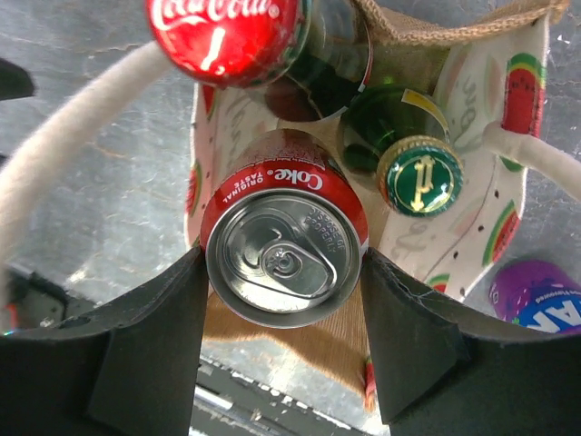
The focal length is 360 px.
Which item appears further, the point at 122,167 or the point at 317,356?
the point at 122,167

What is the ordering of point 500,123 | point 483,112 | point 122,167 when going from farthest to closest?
point 122,167 → point 483,112 → point 500,123

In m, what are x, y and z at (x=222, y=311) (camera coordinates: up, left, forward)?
(-0.055, 0.040, 0.210)

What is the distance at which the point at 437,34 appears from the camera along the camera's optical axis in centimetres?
13.6

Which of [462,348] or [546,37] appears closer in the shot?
[462,348]

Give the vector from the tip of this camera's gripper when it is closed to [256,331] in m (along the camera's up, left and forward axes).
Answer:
(-0.046, 0.017, 0.049)

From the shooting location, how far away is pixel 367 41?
0.465ft

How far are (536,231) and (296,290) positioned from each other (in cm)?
27.1

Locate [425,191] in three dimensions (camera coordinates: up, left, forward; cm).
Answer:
(0.9, -4.4, 11.5)

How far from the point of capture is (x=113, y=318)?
0.079m

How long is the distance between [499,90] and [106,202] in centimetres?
34.8

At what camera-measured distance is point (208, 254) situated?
0.121m

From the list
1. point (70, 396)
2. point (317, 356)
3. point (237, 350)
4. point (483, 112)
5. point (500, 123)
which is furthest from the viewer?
point (237, 350)

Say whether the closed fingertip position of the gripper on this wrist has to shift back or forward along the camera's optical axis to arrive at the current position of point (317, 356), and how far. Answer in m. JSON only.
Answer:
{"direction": "forward", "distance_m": 0.050}

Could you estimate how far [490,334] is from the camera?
6.5cm

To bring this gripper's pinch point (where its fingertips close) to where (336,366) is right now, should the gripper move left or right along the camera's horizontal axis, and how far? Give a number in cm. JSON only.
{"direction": "right", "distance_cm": 2.8}

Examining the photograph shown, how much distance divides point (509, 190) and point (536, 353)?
0.133 m

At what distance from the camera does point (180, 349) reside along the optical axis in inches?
4.05

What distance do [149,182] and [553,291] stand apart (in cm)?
35.4

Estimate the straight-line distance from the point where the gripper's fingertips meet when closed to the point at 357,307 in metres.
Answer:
0.095

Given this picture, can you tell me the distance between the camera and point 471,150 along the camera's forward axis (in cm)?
19.1

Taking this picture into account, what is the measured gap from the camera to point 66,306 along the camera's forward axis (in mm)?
411

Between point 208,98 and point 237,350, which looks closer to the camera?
point 208,98

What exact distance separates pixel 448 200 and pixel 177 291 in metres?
0.088

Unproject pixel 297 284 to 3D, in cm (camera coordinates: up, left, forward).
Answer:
(-2.3, -0.2, 12.4)

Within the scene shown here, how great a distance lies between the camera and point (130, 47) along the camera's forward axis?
30.3cm

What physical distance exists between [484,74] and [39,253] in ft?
1.491
